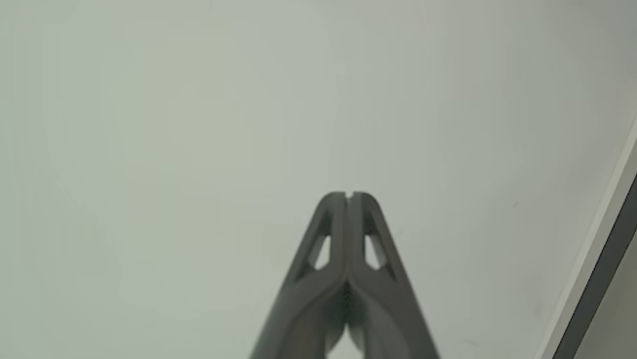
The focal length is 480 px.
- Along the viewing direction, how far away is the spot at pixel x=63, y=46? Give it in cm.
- Roughly 54.2 centimetres.
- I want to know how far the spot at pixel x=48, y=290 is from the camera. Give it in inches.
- Roughly 28.4 inches.
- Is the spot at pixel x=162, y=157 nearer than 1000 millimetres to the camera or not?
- Yes.
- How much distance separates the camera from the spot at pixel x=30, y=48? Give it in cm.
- Roughly 54.3 centimetres.
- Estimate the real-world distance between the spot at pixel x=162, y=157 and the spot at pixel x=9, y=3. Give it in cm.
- Roughly 22.8 centimetres.
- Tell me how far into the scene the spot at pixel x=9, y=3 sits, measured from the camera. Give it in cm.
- Roughly 51.8 centimetres.
